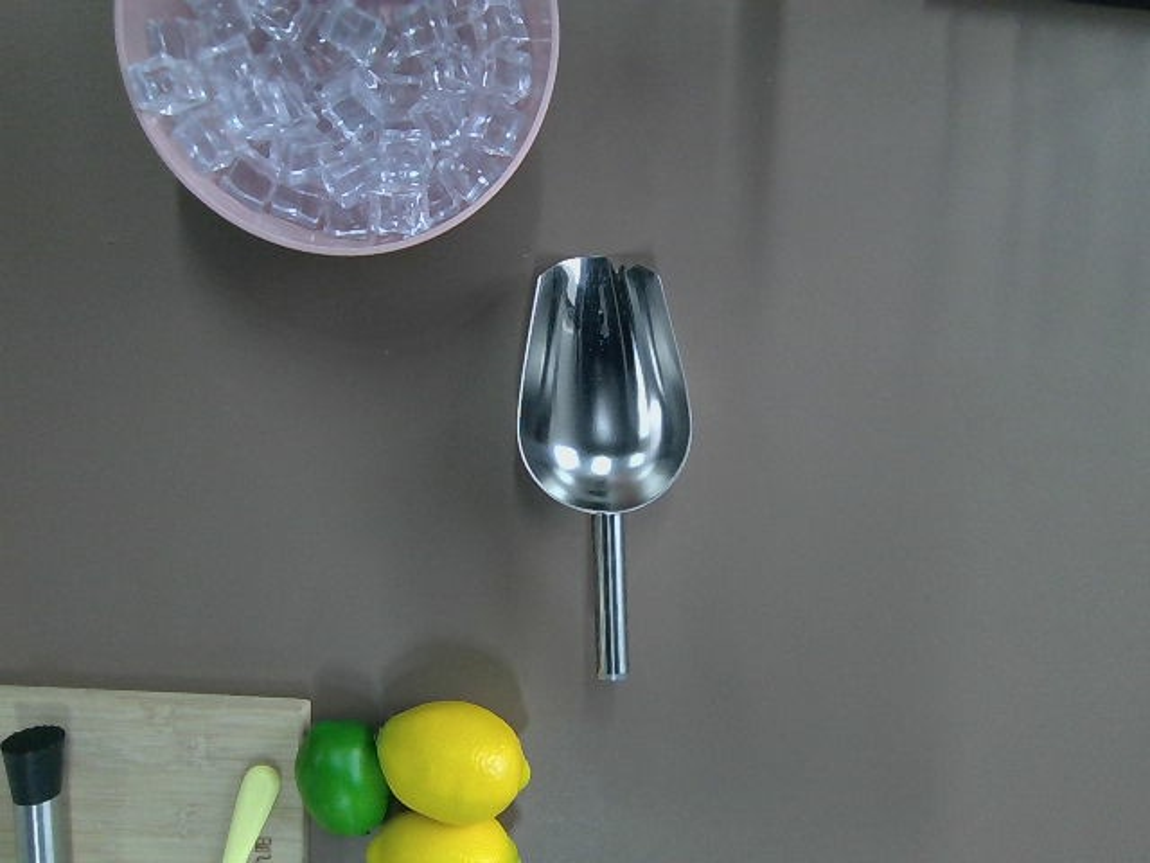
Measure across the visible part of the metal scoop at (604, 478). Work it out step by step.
Physical size ~ 23.8 cm
Edge pixels: (604, 258), (604, 678)
Apparent size = 678 - 258 = 420 px
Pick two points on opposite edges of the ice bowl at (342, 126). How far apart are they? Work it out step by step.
Physical size ~ 18.0 cm
Edge pixels: (142, 127), (539, 127)
Apparent size = 539 - 142 = 397 px
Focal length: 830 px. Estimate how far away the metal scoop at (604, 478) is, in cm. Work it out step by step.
Depth = focal length * physical size / apparent size = 830 * 23.8 / 420 = 47.0 cm
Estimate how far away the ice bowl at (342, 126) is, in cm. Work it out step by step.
Depth = focal length * physical size / apparent size = 830 * 18.0 / 397 = 37.6 cm
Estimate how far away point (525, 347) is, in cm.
49.2
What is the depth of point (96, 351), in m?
0.48
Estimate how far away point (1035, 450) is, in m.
0.51
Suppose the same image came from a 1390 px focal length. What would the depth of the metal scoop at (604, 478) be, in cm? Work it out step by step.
Depth = focal length * physical size / apparent size = 1390 * 23.8 / 420 = 78.8 cm
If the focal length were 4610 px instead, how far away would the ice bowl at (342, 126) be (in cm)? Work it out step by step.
Depth = focal length * physical size / apparent size = 4610 * 18.0 / 397 = 209.0 cm
